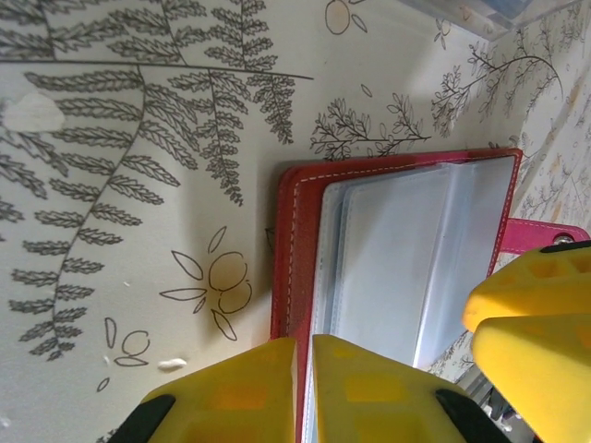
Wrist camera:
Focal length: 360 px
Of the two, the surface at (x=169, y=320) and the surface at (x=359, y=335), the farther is the surface at (x=359, y=335).
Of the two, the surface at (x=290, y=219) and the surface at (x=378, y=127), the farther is the surface at (x=378, y=127).
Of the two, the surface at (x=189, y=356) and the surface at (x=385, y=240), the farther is the surface at (x=385, y=240).
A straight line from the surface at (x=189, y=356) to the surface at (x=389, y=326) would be 8.2 centimeters long.
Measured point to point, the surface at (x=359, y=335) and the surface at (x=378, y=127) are 7.0 centimeters apart.
